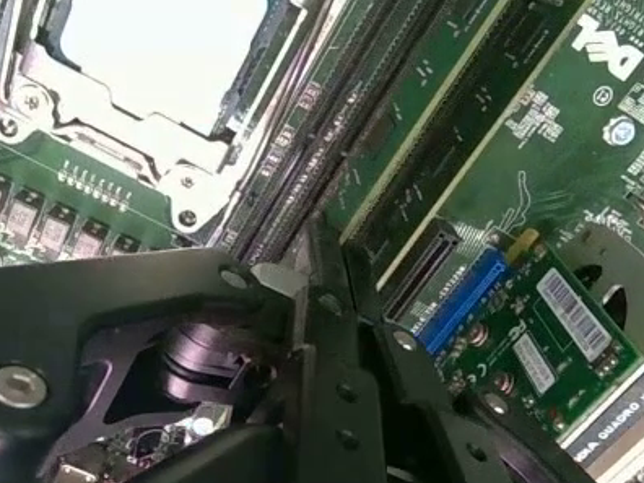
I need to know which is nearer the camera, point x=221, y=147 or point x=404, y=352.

Between point x=221, y=147 and point x=404, y=352, the one that comes first in depth is point x=404, y=352.

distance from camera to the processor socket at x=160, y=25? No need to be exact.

The image puts the processor socket at x=160, y=25 at a depth of 163 millimetres.

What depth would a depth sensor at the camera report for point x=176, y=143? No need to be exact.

The scene depth at point x=176, y=143 is 177 millimetres.

